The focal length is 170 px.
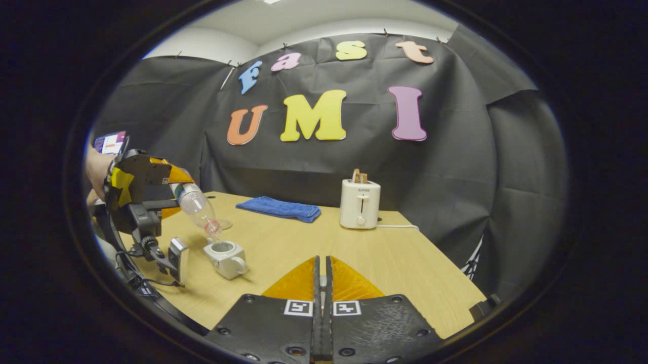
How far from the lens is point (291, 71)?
771mm

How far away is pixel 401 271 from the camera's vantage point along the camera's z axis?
250mm

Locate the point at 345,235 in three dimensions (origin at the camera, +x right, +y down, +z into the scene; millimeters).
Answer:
(57, 165, 455)

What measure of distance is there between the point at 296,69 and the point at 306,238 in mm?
1078

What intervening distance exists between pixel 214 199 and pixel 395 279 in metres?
0.883

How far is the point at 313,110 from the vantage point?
2.412 feet

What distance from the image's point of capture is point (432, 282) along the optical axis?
19.4 centimetres

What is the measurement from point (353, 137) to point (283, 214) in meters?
0.468

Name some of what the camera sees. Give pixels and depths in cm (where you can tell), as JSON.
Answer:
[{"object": "small white toaster", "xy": [359, 203], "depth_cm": 48.6}, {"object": "folded blue cloth", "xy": [279, 208], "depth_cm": 62.9}, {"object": "pale wood-grain table", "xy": [313, 253]}, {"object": "red neck ring", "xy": [212, 227]}]

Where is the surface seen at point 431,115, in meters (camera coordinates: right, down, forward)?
(0.456, -0.348, 0.523)

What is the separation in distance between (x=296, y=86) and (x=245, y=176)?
68.4 centimetres

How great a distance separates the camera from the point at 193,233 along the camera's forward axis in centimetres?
32.7

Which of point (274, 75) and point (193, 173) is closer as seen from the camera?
point (274, 75)

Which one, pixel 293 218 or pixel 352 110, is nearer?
pixel 293 218

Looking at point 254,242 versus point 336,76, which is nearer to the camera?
point 254,242

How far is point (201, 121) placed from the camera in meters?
0.890

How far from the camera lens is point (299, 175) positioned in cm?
77.4

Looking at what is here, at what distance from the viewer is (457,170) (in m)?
0.515
